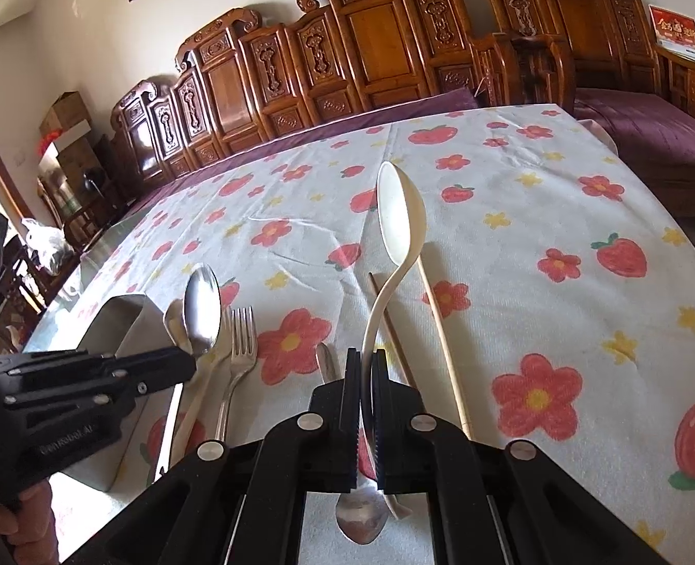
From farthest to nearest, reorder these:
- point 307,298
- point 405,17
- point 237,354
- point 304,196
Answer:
point 405,17 → point 304,196 → point 307,298 → point 237,354

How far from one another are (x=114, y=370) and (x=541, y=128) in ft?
1.785

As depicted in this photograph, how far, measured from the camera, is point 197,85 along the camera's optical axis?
1202mm

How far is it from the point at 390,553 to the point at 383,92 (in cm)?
126.1

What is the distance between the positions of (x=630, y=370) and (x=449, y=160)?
0.320 metres

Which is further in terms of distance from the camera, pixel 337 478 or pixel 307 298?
pixel 307 298

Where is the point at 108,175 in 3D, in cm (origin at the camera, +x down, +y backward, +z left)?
(-66.5, -150.8, 151.8)

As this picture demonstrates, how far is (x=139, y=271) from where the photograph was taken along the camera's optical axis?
0.476 metres

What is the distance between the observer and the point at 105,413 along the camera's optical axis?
8.8 cm

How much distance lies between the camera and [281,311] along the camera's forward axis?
0.274 meters

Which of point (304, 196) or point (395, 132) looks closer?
point (304, 196)

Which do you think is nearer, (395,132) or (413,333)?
(413,333)

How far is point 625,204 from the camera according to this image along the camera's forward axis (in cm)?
21.5

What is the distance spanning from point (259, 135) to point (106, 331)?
120.3 centimetres

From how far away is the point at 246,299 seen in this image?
0.304m

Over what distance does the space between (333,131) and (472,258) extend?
3.007ft

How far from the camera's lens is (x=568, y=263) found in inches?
7.93

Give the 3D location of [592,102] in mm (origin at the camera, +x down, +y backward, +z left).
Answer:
(-506, -584, -676)

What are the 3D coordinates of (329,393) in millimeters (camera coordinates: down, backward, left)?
(34, -95, 6)

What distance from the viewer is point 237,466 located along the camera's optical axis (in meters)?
0.069

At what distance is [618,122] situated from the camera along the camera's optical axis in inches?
18.42

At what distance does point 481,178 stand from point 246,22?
4.360 feet

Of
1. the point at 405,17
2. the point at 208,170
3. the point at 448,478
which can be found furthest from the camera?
the point at 208,170
